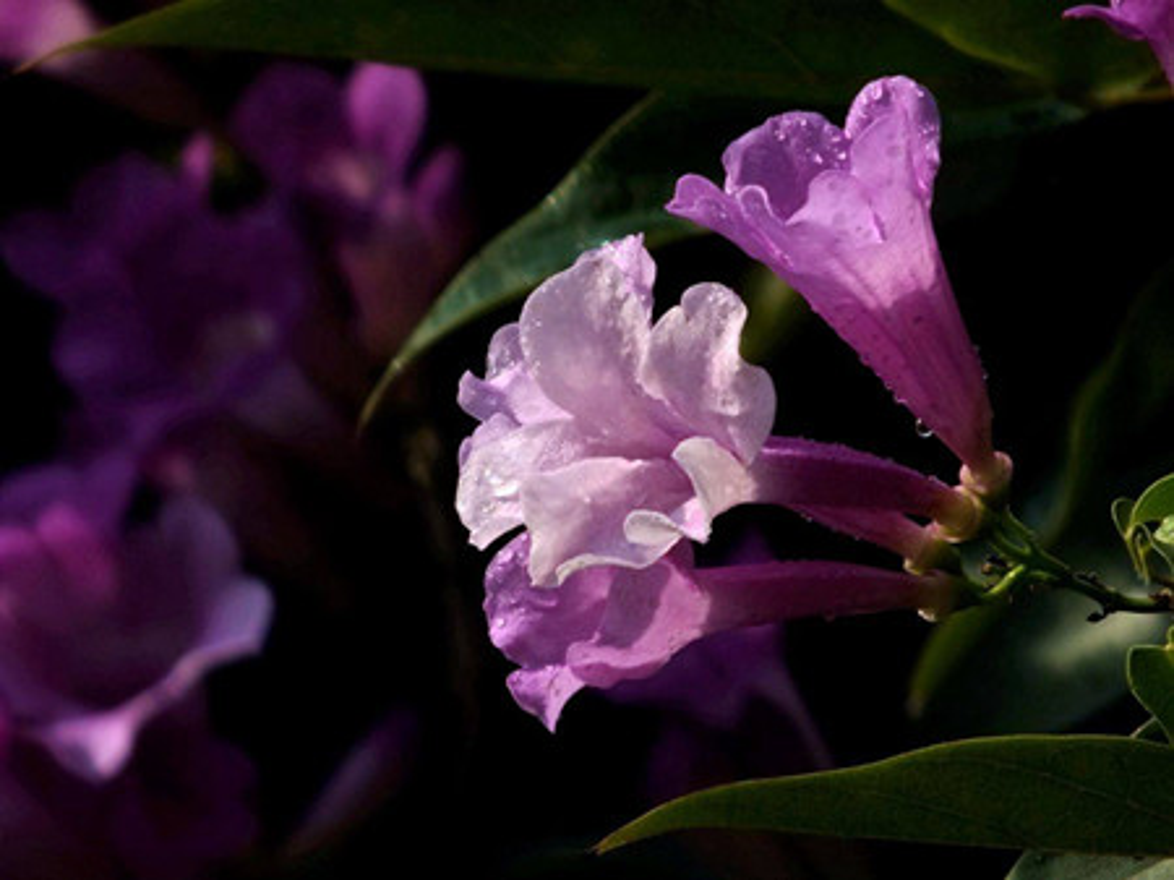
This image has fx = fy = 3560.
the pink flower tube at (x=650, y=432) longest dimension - 61 mm.
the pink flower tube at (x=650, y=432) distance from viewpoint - 420 mm.
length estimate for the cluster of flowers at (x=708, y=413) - 84 mm.
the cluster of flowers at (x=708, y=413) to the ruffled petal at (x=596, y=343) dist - 16 mm.
